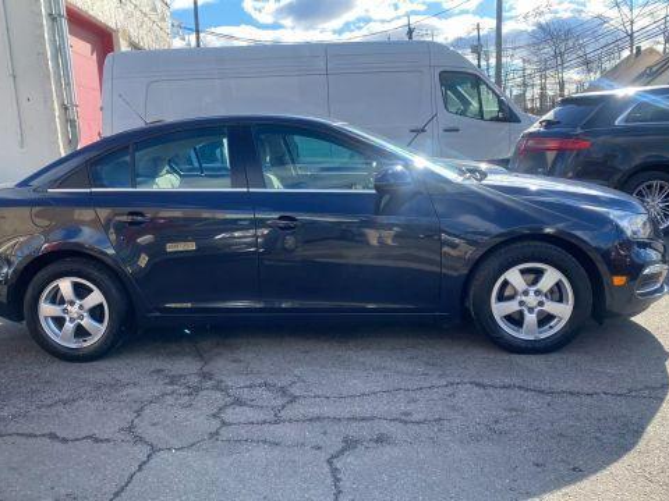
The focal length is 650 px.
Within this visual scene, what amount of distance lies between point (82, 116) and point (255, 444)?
11.2 metres

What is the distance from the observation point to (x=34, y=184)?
431 cm

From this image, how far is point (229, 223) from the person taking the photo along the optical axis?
13.6 feet

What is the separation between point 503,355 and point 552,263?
66cm

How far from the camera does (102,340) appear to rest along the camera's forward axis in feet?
14.0

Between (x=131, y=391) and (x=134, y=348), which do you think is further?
(x=134, y=348)

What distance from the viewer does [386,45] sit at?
9.38 metres

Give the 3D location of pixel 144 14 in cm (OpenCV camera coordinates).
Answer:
(-510, -633, 1723)

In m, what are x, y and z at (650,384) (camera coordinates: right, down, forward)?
(1.77, 0.75, 3.73)

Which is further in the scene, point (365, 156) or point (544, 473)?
point (365, 156)

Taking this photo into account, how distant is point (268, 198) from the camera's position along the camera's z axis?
4.17m

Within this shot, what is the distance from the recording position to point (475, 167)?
184 inches

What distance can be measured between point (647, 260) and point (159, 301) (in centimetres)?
313

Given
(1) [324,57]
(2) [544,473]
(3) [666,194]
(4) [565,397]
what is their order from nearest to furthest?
(2) [544,473] < (4) [565,397] < (3) [666,194] < (1) [324,57]

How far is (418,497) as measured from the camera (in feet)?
8.98

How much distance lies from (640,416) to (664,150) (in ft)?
16.1

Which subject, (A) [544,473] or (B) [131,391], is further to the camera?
(B) [131,391]

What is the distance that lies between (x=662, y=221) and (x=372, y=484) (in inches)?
241

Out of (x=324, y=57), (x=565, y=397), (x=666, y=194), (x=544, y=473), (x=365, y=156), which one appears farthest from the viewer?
(x=324, y=57)

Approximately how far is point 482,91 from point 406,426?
7.40m

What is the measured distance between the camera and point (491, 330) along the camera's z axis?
164 inches

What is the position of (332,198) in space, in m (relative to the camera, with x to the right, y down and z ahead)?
(-0.01, -0.33, 4.15)

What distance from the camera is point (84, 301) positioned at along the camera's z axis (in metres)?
4.27
